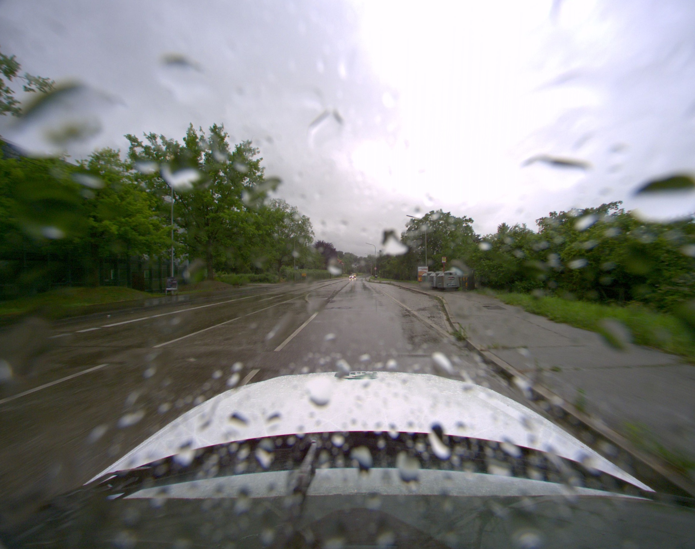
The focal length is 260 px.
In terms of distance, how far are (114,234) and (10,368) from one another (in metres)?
11.6

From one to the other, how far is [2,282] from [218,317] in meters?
18.8

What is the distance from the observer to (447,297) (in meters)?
15.6

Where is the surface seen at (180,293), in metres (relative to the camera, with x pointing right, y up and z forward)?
(-13.42, -1.54, 20.27)

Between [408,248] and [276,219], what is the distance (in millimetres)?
25220

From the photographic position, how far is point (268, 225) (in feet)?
84.7

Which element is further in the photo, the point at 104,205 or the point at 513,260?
the point at 513,260

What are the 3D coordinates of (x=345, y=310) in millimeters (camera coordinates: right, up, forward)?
(-281, -1562, 10978)

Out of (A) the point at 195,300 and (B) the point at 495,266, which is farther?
(B) the point at 495,266

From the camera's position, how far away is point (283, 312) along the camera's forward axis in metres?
10.6

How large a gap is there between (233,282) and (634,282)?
35053 millimetres

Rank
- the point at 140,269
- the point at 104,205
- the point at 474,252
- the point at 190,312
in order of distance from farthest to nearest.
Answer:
the point at 140,269 → the point at 474,252 → the point at 104,205 → the point at 190,312

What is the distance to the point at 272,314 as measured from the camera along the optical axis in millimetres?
10233

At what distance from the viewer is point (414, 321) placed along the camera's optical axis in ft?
27.5

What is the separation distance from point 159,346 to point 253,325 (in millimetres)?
2508

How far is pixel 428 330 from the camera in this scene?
7.11 meters

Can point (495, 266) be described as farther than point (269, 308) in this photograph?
Yes

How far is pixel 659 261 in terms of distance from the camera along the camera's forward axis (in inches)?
396

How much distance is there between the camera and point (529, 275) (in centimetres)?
1772

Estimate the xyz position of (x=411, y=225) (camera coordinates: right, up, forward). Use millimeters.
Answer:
(10611, 8434, 46510)

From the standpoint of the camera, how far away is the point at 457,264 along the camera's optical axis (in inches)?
1099

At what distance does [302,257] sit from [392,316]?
57302 mm

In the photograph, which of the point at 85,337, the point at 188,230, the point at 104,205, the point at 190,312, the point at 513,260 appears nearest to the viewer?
the point at 85,337
